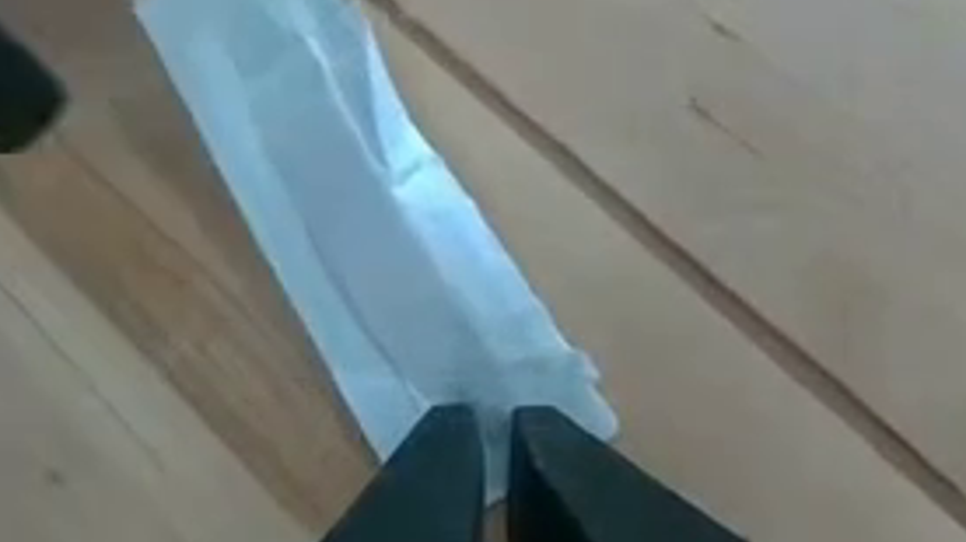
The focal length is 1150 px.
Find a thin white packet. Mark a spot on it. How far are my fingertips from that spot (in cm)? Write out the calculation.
Where the fingertips would meet: pixel (524, 470), depth ~ 10.9 cm
Thin white packet: pixel (428, 319), depth ~ 9.9 cm
Forward = object depth - fingertip depth = 9.9 - 10.9 = -1.0 cm
Right of the fingertips ~ -0.9 cm
Down from the fingertips ~ -1.5 cm
Distance = sqrt(forward**2 + right**2 + down**2) = sqrt((-1.0)**2 + (-0.9)**2 + (-1.5)**2) = 2.0 cm
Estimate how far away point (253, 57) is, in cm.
10.5
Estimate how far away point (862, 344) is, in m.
0.094
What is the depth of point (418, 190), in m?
0.101
